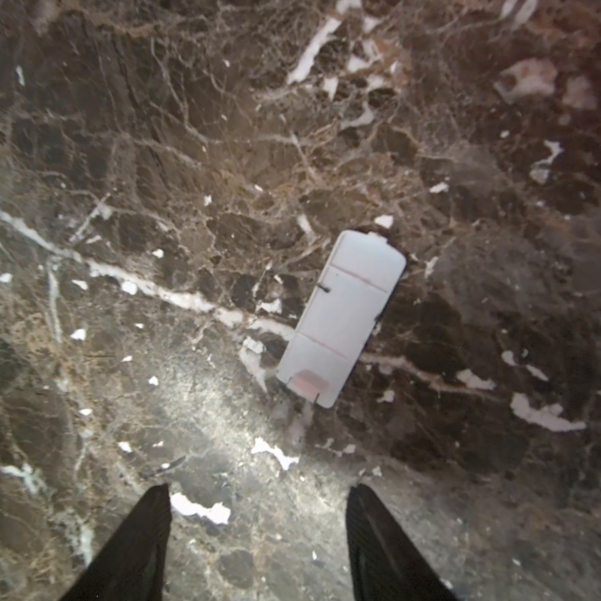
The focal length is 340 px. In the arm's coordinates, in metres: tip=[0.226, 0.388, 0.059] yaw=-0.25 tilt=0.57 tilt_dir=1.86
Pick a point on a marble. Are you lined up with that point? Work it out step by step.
Marble: pixel (97, 176)
Where the gripper would land: (287, 447)
Error right in the picture ≈ -0.088 m
Error up in the picture ≈ 0.112 m
Picture right, in the arm's axes = (cos(yaw), sin(yaw)) = (cos(-0.25), sin(-0.25)) = (0.969, -0.247)
Picture up, in the arm's axes = (-sin(yaw), cos(yaw)) = (0.247, 0.969)
Move = error right × picture right + error up × picture up = -0.088 × (0.969, -0.247) + 0.112 × (0.247, 0.969) = (-0.058, 0.130) m
Target = tip + move = (0.226, 0.388) + (-0.058, 0.130) = (0.168, 0.518) m
Distance to move = √((-0.058)² + 0.130²) = 0.142 m
Lined up (within 0.02 m)? 0.142 ≥ 0.02, so no
